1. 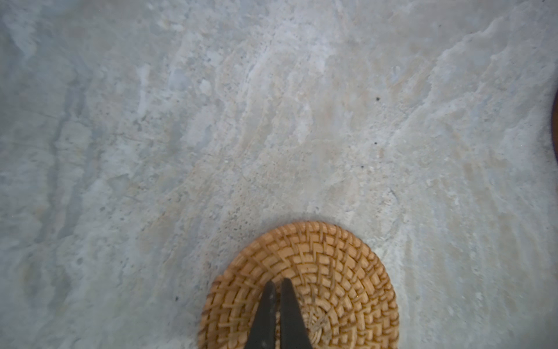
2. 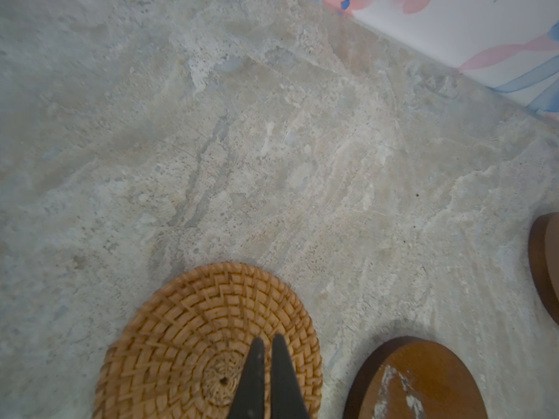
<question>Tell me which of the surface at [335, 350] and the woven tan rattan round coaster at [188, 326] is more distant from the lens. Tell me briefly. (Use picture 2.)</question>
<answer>the surface at [335, 350]</answer>
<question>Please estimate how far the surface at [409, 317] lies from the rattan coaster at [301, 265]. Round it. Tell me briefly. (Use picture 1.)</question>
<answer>Straight line: 0.08 metres.</answer>
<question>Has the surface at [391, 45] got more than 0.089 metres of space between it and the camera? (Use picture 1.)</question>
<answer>Yes</answer>
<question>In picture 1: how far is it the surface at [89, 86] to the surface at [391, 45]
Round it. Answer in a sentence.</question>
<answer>I'd say 0.17 metres.</answer>
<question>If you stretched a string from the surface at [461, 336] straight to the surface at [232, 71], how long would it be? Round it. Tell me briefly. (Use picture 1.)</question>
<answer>Just about 0.20 metres.</answer>
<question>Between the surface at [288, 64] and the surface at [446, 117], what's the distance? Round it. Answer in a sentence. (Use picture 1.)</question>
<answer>My estimate is 0.11 metres.</answer>
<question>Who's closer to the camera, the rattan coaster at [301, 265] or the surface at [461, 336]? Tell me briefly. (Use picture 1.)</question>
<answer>the rattan coaster at [301, 265]</answer>
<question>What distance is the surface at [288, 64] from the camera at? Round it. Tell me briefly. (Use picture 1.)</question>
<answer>Depth: 0.11 metres.</answer>
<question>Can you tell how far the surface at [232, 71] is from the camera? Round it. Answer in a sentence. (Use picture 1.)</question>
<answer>That's 0.11 metres.</answer>
